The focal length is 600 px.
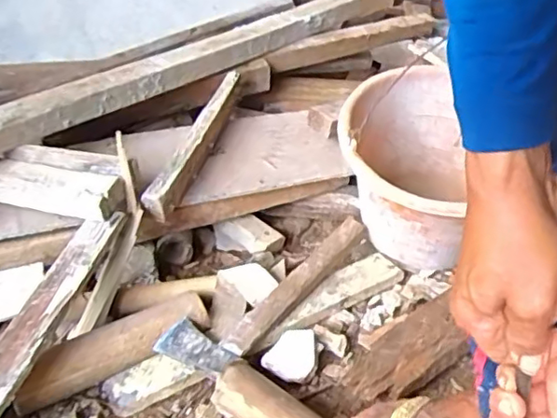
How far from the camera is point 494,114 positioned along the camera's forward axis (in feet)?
1.018

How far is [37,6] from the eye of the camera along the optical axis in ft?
3.585

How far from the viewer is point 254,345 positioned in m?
0.738

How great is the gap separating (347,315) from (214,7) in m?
0.686

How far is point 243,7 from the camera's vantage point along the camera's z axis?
1.192 metres

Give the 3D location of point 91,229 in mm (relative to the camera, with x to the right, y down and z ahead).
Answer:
(-242, 27, 796)

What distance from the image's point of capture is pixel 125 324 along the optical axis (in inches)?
29.62

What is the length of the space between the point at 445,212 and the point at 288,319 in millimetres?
240

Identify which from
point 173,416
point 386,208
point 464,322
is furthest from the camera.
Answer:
point 386,208

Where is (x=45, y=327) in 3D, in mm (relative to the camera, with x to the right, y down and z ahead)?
(-260, 133, 688)

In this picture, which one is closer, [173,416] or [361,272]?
[173,416]

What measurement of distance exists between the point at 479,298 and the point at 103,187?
580 mm

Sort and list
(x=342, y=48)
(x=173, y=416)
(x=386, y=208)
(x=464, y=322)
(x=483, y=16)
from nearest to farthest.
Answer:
1. (x=483, y=16)
2. (x=464, y=322)
3. (x=173, y=416)
4. (x=386, y=208)
5. (x=342, y=48)

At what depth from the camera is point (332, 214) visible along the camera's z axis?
99.3cm

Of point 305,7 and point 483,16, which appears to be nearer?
point 483,16

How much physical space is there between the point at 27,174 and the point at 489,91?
693mm

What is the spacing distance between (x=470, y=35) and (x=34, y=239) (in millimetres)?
733

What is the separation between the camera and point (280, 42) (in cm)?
110.9

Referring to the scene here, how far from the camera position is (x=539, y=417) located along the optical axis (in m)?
0.393

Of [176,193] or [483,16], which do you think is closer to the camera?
[483,16]

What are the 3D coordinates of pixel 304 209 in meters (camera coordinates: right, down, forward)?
(0.044, 0.001, 0.998)

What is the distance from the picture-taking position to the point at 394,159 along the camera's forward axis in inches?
36.98

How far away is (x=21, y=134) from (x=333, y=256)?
46.4cm
